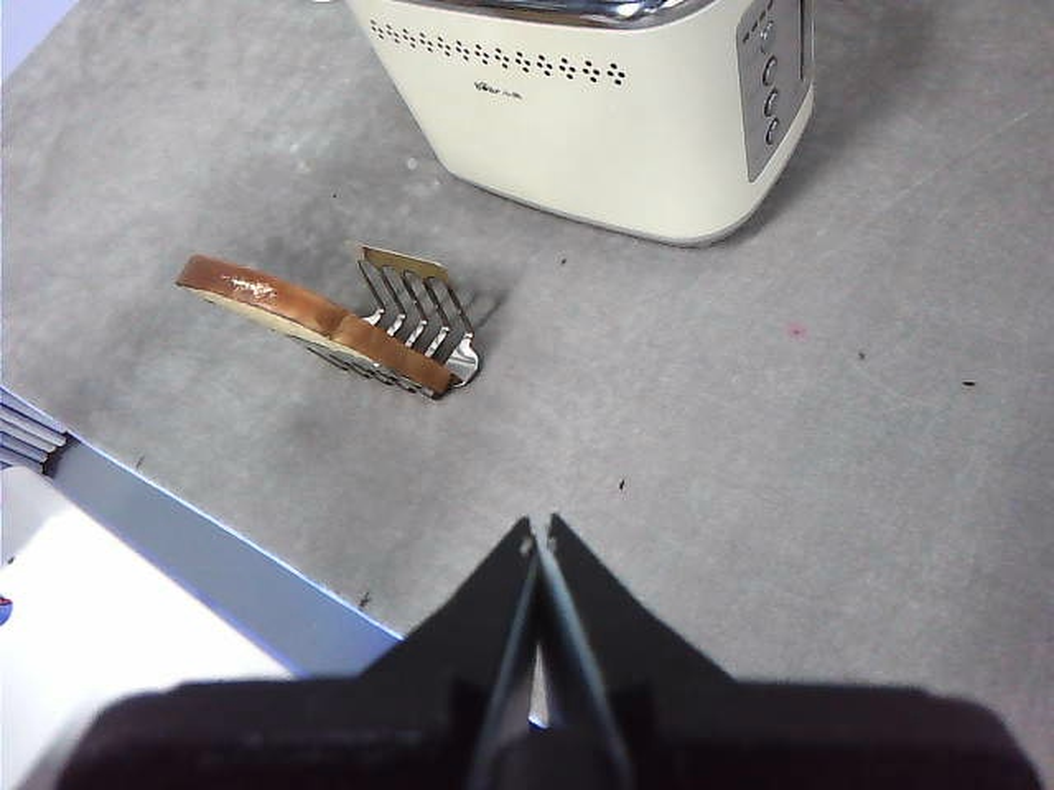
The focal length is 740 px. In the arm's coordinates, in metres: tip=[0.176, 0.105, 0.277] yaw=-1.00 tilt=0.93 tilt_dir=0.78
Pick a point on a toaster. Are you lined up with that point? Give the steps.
Toaster: at (649, 119)
Spot straight below the gripper: (683, 741)
Error right in the image ≈ 0.018 m (as if seen from straight overhead; perspective puts the point's pixel left of the landing spot)
Error up in the image ≈ 0.268 m
Image right, in the arm's axes = (cos(yaw), sin(yaw)) = (cos(-1.00), sin(-1.00)) = (0.540, -0.841)
Image up, in the arm's axes = (-sin(yaw), cos(yaw)) = (0.841, 0.540)
Move = error right × image right + error up × image up = 0.018 × (0.540, -0.841) + 0.268 × (0.841, 0.540) = (0.235, 0.130) m
New position = tip + move = (0.176, 0.105) + (0.235, 0.130) = (0.411, 0.235) m
Distance to move = √(0.235² + 0.130²) = 0.269 m
Lined up (within 0.02 m)? 0.269 ≥ 0.02, so no
